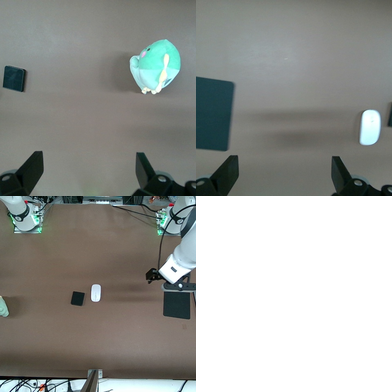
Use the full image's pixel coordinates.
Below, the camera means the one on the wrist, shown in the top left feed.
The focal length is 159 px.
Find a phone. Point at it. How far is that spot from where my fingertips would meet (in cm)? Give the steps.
Where the fingertips would meet: pixel (91, 156), depth ≈ 16.4 cm
Phone: pixel (14, 79), depth ≈ 57.3 cm
Forward = object depth − fingertip depth = 57.3 − 16.4 = 40.9 cm
Right of the fingertips ≈ -30.8 cm
Down from the fingertips ≈ -13.1 cm
Distance = √(forward² + right² + down²) = √(40.9² + (-30.8)² + (-13.1)²) = 52.8 cm
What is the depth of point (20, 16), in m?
0.545
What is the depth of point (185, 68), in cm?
54.4
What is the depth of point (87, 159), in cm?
63.1
